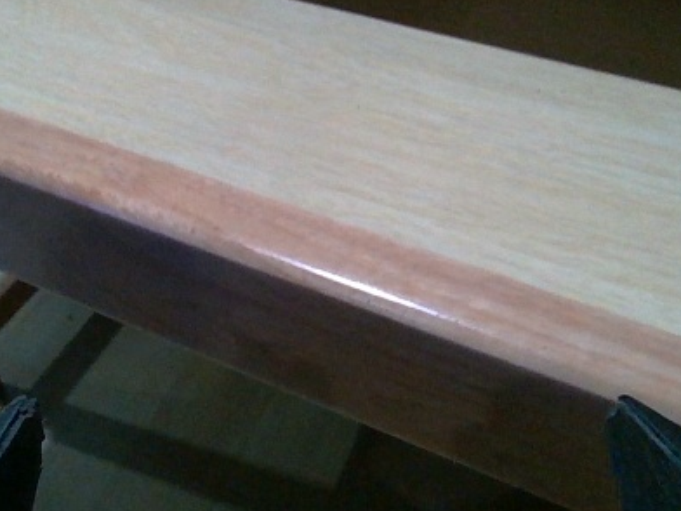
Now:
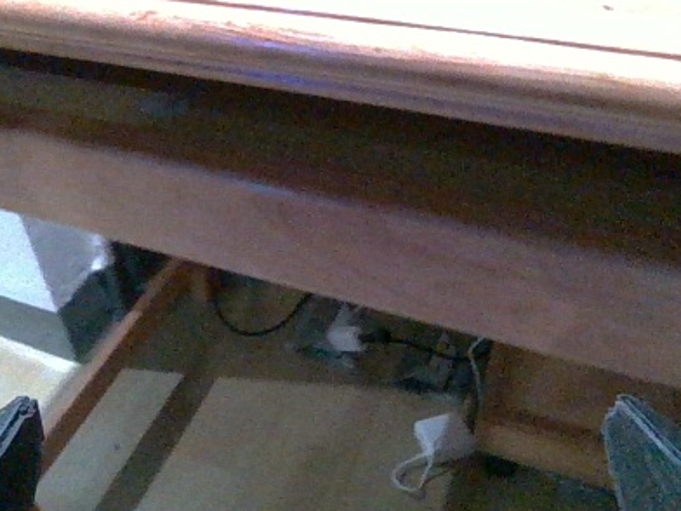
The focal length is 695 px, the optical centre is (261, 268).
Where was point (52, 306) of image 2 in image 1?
hidden
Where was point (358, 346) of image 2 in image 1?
hidden
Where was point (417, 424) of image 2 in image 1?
hidden
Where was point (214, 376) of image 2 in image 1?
hidden
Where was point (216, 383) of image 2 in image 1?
hidden
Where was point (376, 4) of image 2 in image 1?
out of view
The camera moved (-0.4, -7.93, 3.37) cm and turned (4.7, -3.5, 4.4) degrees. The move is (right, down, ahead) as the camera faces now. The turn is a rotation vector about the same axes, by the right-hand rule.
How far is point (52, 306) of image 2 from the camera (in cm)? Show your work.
Same point in image 1: hidden, so can't triangulate
Estimated depth ~ 95.3 cm
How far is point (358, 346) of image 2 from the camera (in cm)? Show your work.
Same point in image 1: hidden, so can't triangulate
Estimated depth ~ 103.2 cm
